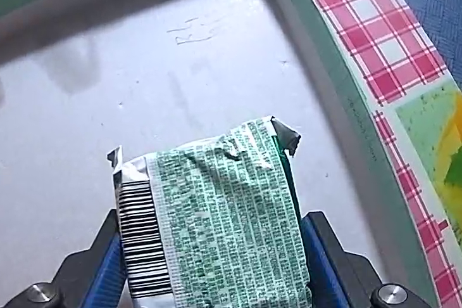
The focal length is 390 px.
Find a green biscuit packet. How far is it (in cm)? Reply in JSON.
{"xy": [206, 213], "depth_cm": 10.3}
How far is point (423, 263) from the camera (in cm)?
12.0
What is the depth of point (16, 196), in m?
0.163
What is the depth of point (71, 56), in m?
0.182
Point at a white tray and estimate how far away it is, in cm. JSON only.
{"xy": [181, 45], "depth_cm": 18.0}
